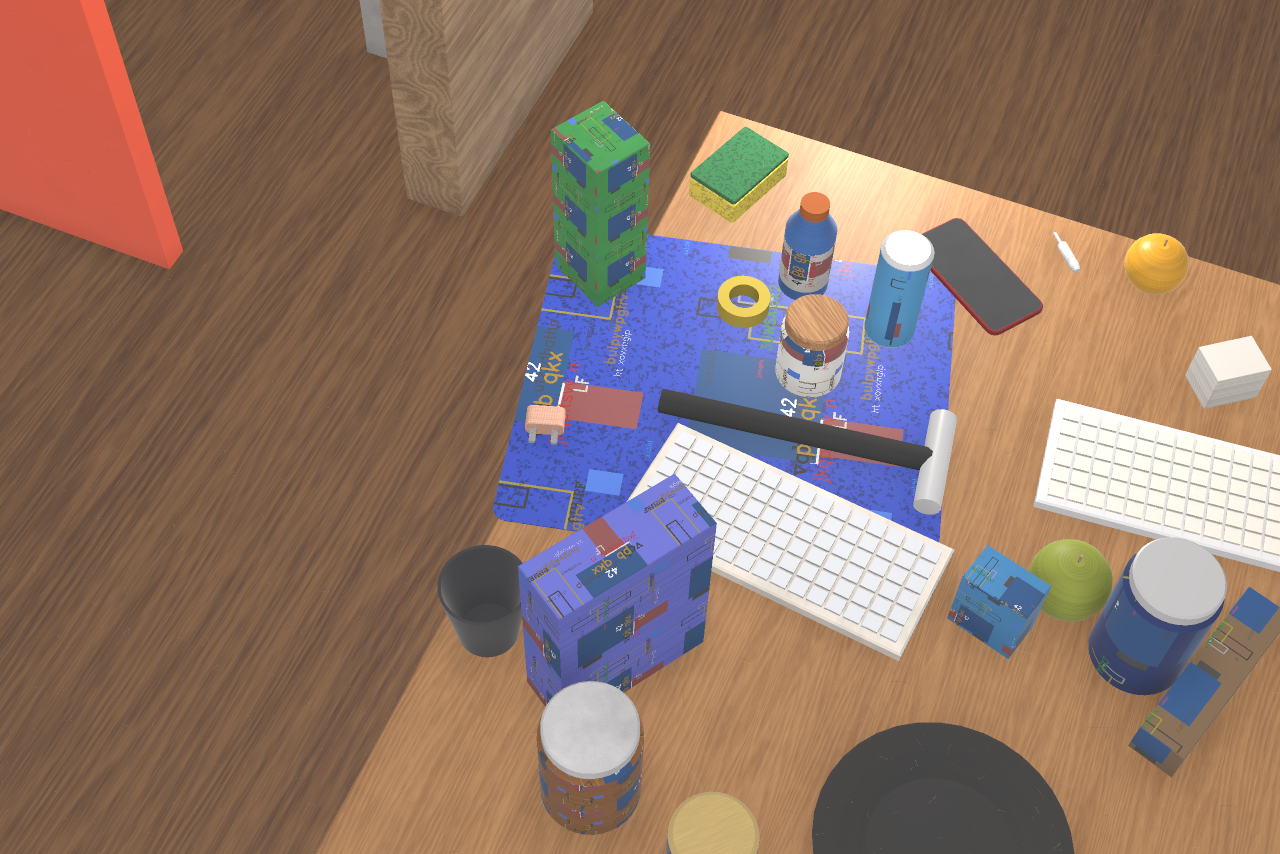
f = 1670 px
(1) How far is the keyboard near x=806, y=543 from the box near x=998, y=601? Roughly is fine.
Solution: approximately 0.2 meters
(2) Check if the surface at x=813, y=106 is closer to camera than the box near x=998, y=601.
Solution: no
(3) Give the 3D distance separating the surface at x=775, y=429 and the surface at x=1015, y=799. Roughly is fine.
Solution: approximately 0.4 meters
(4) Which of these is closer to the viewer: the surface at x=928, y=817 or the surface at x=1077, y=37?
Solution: the surface at x=928, y=817
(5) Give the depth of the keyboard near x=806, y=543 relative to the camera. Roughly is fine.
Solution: approximately 1.6 meters
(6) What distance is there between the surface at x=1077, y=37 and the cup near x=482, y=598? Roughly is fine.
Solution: approximately 2.2 meters
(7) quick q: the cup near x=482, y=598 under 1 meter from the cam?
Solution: no
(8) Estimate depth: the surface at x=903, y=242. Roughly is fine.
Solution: approximately 1.7 meters
